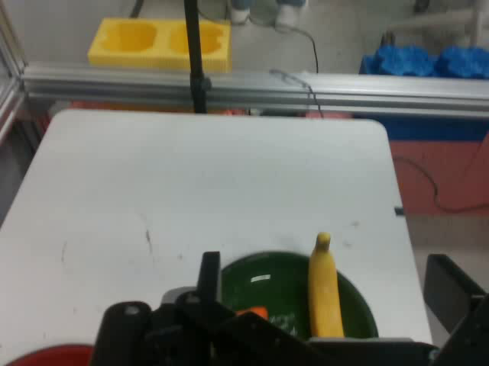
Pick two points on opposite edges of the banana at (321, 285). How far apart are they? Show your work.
True size ≈ 3.4 cm
Edges: (309, 287), (337, 284)
Size in the image = √((337 − 309)² + (287 − 284)²) = 28 px
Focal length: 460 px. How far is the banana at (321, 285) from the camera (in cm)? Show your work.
Distance from the camera = focal length × true size ÷ size in the image = 460 × 3.4 ÷ 28 = 55.9 cm
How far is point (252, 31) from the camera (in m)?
2.646
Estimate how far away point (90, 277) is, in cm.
62.5
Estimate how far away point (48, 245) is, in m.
0.657
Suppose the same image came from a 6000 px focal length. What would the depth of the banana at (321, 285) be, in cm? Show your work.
Distance from the camera = focal length × true size ÷ size in the image = 6000 × 3.4 ÷ 28 = 728.6 cm
